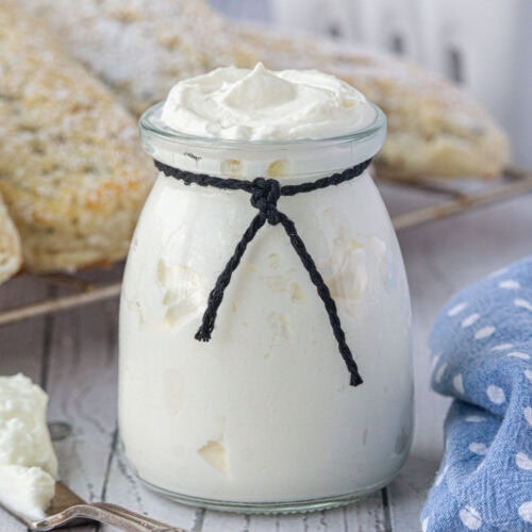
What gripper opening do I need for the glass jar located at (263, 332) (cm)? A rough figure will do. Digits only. 7
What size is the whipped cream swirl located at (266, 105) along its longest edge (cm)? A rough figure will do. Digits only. 5
